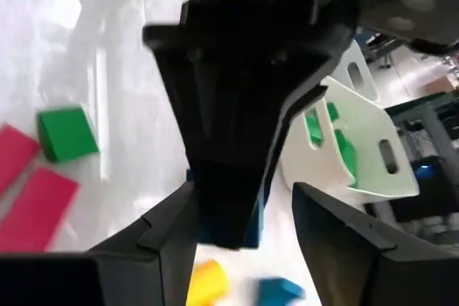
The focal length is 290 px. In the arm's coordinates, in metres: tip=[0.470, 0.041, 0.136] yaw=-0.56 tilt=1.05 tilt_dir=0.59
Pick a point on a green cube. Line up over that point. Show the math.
Green cube: at (66, 134)
Where the gripper would land: (241, 197)
Gap right in the image ≈ -0.057 m
Gap up in the image ≈ 0.069 m
Image right, in the arm's axes = (cos(yaw), sin(yaw)) = (cos(-0.56), sin(-0.56)) = (0.847, -0.531)
Image up, in the arm's axes = (-sin(yaw), cos(yaw)) = (0.531, 0.847)
Move = gap right × image right + gap up × image up = -0.057 × (0.847, -0.531) + 0.069 × (0.531, 0.847) = (-0.012, 0.089) m
New position = tip + move = (0.470, 0.041) + (-0.012, 0.089) = (0.458, 0.130) m
Distance to move = √((-0.012)² + 0.089²) = 0.090 m
Lined up before moving (within 0.02 m)? 0.090 ≥ 0.02, so no
